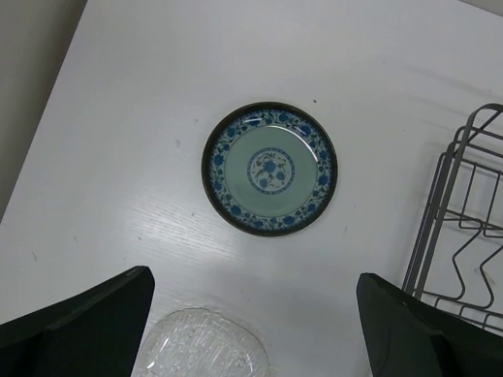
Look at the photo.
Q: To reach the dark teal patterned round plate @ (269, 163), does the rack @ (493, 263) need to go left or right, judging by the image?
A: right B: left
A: B
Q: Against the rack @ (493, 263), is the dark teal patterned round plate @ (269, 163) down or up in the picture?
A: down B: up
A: B
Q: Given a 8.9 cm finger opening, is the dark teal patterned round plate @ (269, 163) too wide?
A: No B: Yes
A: B
